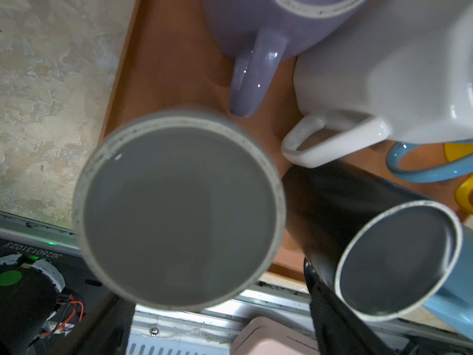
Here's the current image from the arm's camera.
Input: Told to pick the object farther left in the photo, which should the robot choose: the handle located at (257, 61) or the white mug located at (422, 74)?
Output: the handle
Input: Which way, left or right in the image, would the white mug located at (422, 74) be shoved if the lilac mug located at (261, 31) were pushed straight into it?
Output: right
